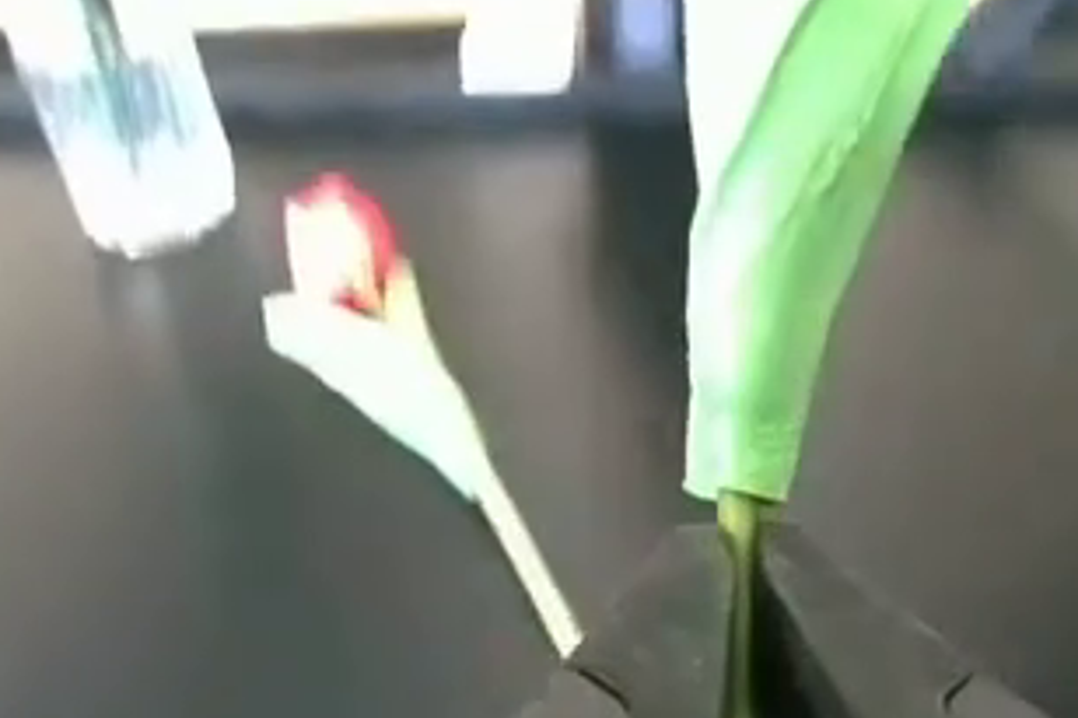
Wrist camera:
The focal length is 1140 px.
1. Looking at this photo, what's the depth of the vase (cm)? Round it.
41
2. Length of the straight line joining the vase near (x=124, y=96) and the red tulip near (x=341, y=243) (cm)? Round it.
10
3. Distance of the red tulip near (x=341, y=243) from the lens (cm)? Round it.
41
4. I'd like to know the width of the red tulip near (x=341, y=243). Answer in cm. Round it.
5
